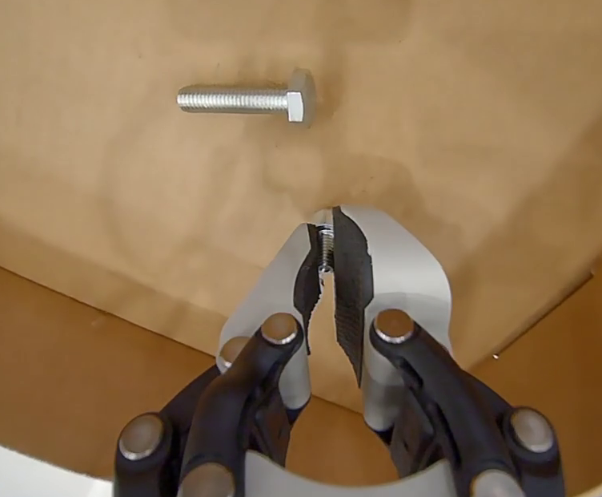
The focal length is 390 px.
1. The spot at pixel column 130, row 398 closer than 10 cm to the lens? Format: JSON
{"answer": false}
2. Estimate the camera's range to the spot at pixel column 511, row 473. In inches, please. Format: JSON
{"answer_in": 2.3}
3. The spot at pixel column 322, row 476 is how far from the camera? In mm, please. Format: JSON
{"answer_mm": 168}
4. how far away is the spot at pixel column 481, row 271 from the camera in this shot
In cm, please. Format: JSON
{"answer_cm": 13.8}
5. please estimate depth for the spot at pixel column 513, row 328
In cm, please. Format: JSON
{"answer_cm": 15.2}
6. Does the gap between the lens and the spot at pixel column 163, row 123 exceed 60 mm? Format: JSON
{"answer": true}
